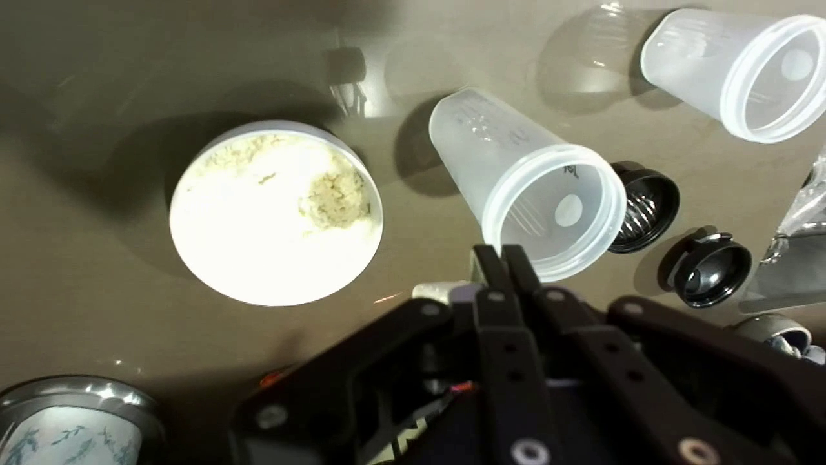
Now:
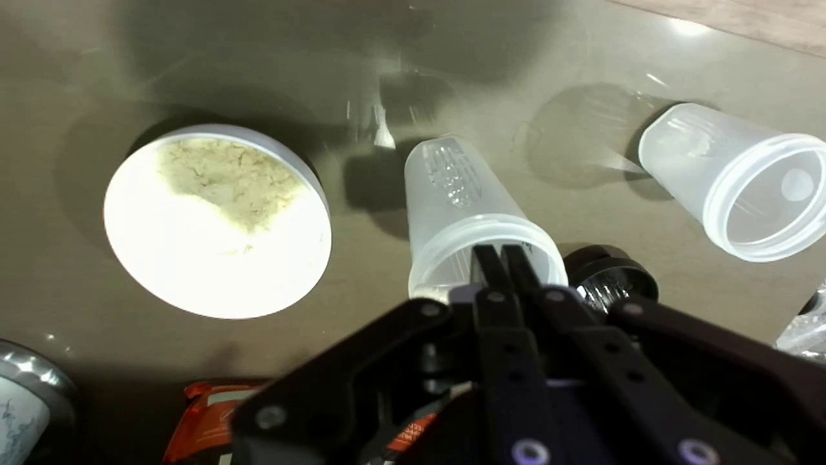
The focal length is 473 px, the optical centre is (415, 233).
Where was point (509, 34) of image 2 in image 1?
out of view
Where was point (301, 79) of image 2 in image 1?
[319, 62]
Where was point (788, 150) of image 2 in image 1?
[789, 33]
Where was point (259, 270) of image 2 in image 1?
[320, 252]
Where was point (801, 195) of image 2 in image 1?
[802, 73]
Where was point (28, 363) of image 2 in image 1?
[108, 389]
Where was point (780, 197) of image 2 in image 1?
[782, 80]
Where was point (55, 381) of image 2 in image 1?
[138, 401]
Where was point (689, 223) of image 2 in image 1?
[694, 123]
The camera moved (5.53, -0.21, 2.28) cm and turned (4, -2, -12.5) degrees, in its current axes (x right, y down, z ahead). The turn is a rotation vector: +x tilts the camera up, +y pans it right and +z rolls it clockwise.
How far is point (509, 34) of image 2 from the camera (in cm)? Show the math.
Match in image 1: out of view, so can't triangulate
Depth: about 37.3 cm
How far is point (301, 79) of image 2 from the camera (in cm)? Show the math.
Match in image 1: (319, 62)
Lens distortion: small
Without the rotation = (319, 62) rotated by (-4, 2, 12.5) degrees = (373, 85)
Disparity in x = 373 - 301 = 72 px
Pixels from centre = 373 - 415 = -42 px
Depth = (focal length * move right - pixels from centre * move ahead) / disparity = (473 * 5.53 - (-42) * 2.28) / 72 = (2615.69 - (-95.76)) / 72 = 2711.45 / 72 = 37.7 cm
